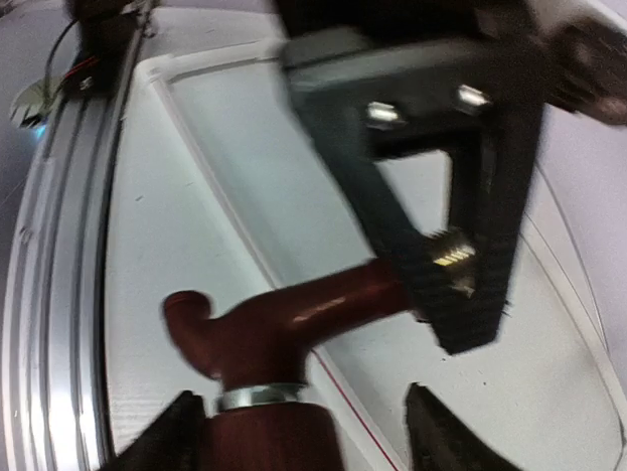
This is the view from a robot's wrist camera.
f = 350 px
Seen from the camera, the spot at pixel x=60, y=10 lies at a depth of 40 cm.
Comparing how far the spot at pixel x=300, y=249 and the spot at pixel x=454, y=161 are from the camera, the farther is the spot at pixel x=300, y=249.
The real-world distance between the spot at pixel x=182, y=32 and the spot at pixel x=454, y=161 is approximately 53 cm.
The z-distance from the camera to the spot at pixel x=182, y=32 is 45 cm.
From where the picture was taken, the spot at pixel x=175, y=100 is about 39 cm away.
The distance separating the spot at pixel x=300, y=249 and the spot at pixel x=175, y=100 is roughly 24 cm.
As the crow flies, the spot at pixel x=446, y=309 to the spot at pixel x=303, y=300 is 4 cm.
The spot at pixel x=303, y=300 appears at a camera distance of 10 cm.
